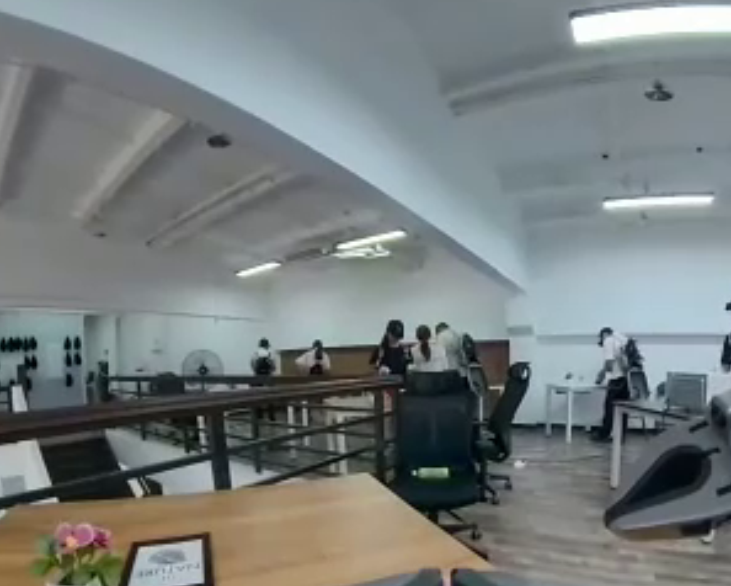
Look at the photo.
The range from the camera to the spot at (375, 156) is 2.32 metres.
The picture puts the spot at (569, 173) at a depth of 4.14 metres.
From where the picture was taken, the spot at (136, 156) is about 3.96 metres away.
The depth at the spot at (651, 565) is 1.22 metres.
